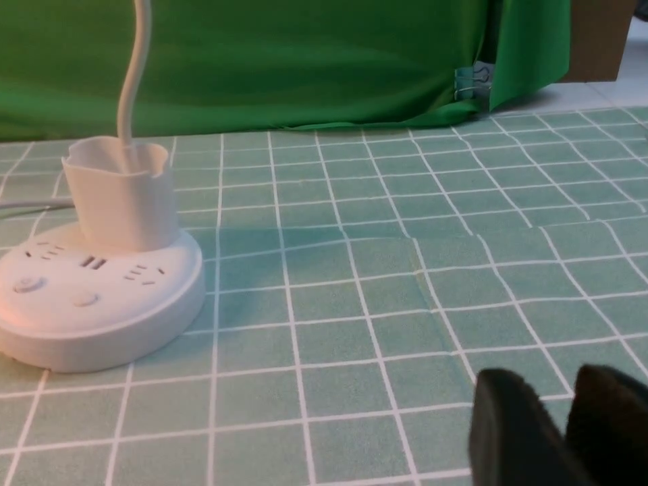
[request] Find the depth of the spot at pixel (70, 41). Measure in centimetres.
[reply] I'd say 58.5 centimetres.
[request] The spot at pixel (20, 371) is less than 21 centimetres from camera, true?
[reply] nope
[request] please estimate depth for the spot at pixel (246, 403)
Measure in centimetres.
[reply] Maybe 32.9 centimetres.
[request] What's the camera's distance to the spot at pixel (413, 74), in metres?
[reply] The spot at pixel (413, 74) sits about 0.629 metres away.
